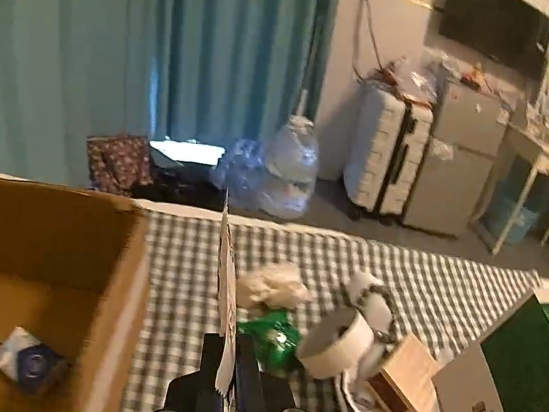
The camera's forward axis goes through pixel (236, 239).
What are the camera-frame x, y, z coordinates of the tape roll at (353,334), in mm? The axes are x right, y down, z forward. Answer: (115, 81, 325)
